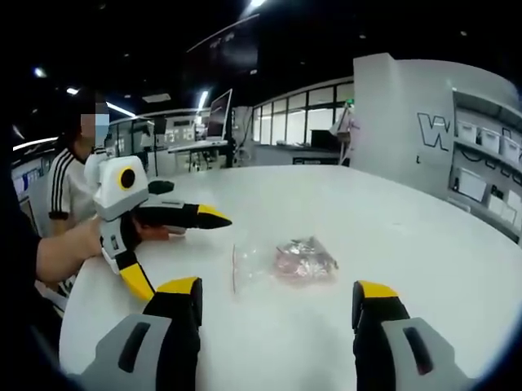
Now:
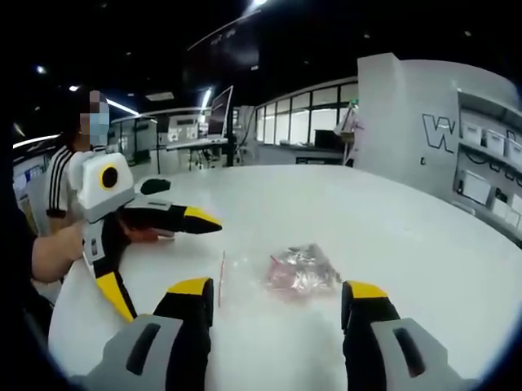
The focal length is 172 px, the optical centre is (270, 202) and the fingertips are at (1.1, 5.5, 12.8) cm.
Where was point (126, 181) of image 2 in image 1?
[142, 181]
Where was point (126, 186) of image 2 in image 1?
[142, 187]
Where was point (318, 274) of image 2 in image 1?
[318, 261]
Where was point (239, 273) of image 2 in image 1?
[248, 263]
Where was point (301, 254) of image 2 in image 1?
[302, 245]
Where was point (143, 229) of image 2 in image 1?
[156, 226]
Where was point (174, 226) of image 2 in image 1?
[187, 222]
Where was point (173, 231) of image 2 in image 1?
[185, 228]
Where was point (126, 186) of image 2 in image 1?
[142, 186]
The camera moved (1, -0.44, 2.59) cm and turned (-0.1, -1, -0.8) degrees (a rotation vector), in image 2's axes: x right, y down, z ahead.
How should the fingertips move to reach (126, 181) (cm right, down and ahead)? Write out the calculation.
Match in image 1: (142, 181)
Lens distortion: too large to triangulate
Depth ≈ 14.8 cm
Right of the camera ≈ -16.9 cm
Down from the camera ≈ -2.6 cm
Offset = (right, down, depth) - fingertips = (-16.9, -2.6, 14.8) - (1.1, 5.5, 12.8) = (-18.0, -8.1, 2.0) cm
Would the fingertips close on that exact spot? no
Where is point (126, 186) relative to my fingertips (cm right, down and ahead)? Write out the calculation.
Match in image 1: (142, 187)
Lens distortion: too large to triangulate
Depth ≈ 15.0 cm
Right of the camera ≈ -17.1 cm
Down from the camera ≈ -1.9 cm
Offset = (right, down, depth) - fingertips = (-17.1, -1.9, 15.0) - (1.1, 5.5, 12.8) = (-18.2, -7.4, 2.2) cm
Would the fingertips close on that exact spot? no
